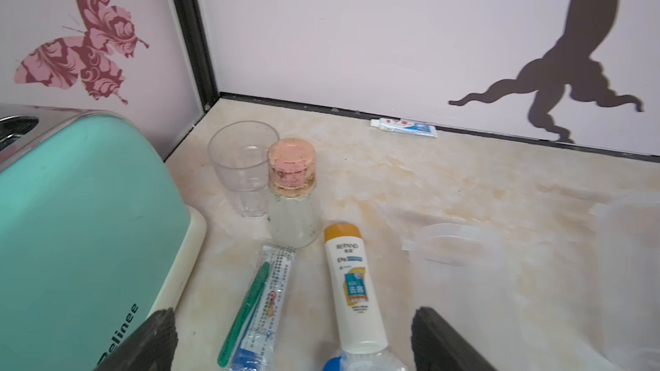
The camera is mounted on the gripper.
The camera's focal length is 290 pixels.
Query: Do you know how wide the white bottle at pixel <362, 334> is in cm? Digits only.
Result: 3.9
